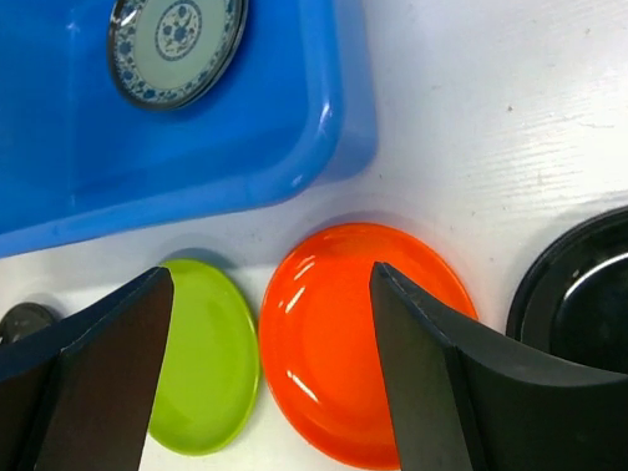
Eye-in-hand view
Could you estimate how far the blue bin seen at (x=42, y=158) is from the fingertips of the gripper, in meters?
0.412 m
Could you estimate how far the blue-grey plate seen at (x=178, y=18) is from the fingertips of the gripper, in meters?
0.342 m
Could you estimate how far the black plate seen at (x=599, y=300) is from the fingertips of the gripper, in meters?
0.190 m
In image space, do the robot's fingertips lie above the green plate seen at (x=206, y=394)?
yes
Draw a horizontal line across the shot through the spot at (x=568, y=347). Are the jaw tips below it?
no
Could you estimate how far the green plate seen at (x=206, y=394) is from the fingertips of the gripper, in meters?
0.271 m
